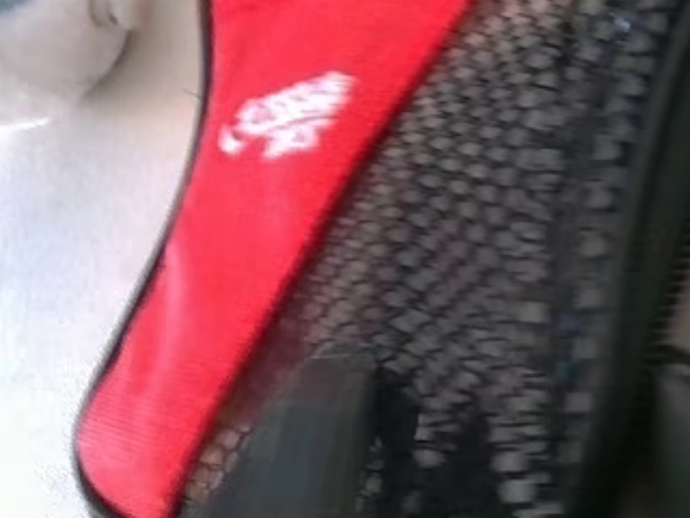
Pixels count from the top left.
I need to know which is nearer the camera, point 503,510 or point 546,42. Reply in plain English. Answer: Looking at point 503,510 and point 546,42, the camera sits closer to point 503,510.
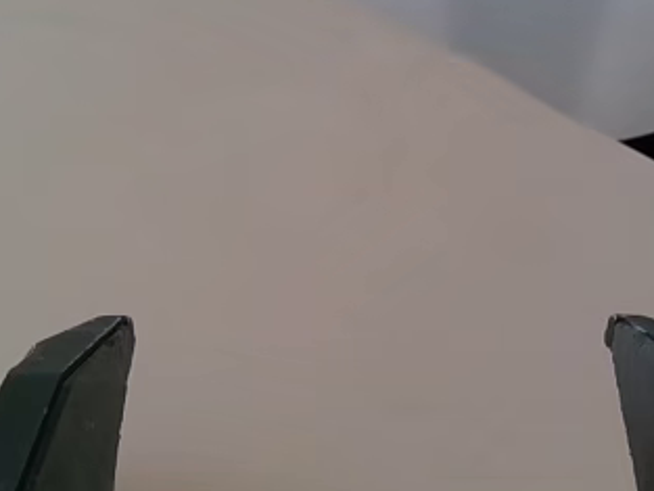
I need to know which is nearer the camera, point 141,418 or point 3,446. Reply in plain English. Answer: Looking at point 141,418 and point 3,446, the camera sits closer to point 3,446.
